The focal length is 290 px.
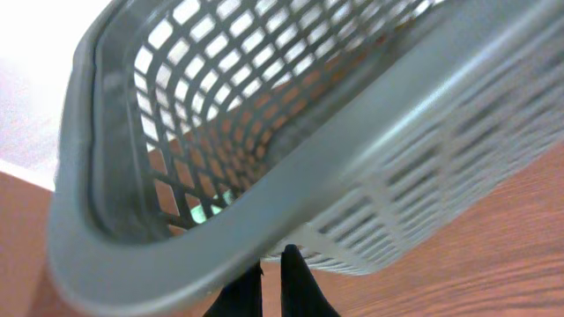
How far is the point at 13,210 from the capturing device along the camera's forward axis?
60.0 cm

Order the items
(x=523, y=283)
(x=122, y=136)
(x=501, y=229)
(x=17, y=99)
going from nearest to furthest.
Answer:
(x=122, y=136) → (x=523, y=283) → (x=501, y=229) → (x=17, y=99)

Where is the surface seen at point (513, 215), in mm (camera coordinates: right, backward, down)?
(225, -276, 55)

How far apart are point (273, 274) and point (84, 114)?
0.935 ft

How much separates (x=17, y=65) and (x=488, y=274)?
0.679 meters

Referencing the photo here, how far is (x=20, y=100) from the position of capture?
49.0cm

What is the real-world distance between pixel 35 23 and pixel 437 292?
60.2 cm

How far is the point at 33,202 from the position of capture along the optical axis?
2.087 ft

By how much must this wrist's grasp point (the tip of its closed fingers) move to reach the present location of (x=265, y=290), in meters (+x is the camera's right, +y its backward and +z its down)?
(-0.020, -0.259, 0.129)

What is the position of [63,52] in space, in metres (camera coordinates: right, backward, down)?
(-0.335, -0.434, -0.163)

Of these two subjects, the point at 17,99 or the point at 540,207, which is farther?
the point at 17,99

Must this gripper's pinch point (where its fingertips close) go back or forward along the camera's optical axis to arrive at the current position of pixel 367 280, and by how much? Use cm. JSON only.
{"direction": "forward", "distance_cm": 21.2}

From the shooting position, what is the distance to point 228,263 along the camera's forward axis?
7.7 centimetres

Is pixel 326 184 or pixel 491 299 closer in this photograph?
pixel 326 184

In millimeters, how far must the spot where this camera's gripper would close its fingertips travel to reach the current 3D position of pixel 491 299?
262

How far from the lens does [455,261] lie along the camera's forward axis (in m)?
0.279

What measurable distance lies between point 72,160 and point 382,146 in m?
0.140

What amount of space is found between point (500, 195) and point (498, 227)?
0.114ft

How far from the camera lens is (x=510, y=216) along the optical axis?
0.277 m

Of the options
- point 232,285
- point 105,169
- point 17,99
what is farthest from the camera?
point 17,99

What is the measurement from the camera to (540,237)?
0.258 m

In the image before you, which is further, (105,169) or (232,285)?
(105,169)

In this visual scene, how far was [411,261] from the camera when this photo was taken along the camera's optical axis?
11.69 inches

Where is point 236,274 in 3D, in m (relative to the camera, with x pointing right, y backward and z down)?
(-0.012, -0.077, 0.031)

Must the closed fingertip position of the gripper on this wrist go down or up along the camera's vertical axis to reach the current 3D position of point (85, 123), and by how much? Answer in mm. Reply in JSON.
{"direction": "up", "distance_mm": 52}

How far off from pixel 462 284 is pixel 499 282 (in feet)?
0.097

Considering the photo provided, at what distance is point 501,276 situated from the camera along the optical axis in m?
0.257
